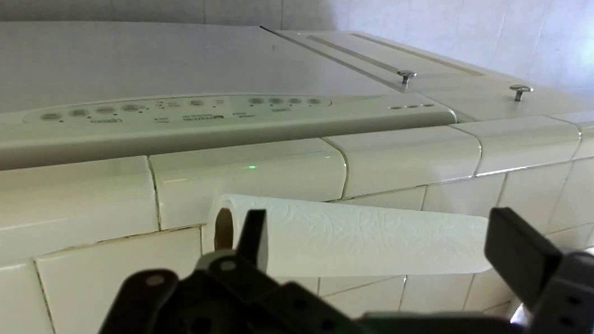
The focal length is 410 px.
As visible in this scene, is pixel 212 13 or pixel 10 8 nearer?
pixel 10 8

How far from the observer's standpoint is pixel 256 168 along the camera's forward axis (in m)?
0.318

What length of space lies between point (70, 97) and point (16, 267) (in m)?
0.208

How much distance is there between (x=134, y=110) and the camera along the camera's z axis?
1.292 feet

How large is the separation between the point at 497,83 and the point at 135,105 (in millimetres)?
532

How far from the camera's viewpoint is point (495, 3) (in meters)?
1.515

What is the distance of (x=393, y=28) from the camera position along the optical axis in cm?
139.6

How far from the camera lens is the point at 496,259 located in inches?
5.95

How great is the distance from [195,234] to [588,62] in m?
2.130

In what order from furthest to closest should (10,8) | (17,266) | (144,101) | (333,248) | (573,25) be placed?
1. (573,25)
2. (10,8)
3. (144,101)
4. (333,248)
5. (17,266)

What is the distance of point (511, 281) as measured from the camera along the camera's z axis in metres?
0.140

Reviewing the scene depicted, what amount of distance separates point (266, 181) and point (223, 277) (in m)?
0.215

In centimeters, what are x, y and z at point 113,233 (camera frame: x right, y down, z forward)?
(-12.9, 4.7, 29.0)

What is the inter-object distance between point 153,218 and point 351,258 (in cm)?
16.2

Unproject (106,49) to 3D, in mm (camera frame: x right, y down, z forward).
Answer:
(-315, -195, 686)

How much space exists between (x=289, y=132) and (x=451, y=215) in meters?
0.175

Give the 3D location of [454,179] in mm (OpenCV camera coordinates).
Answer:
(158, 12, 409)

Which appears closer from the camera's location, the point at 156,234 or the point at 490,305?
the point at 156,234

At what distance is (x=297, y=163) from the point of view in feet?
1.086

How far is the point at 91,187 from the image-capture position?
0.914ft

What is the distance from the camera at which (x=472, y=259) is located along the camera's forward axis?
1.281 ft

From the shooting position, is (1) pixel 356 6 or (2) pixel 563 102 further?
(1) pixel 356 6

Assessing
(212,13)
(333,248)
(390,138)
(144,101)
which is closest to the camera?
(333,248)
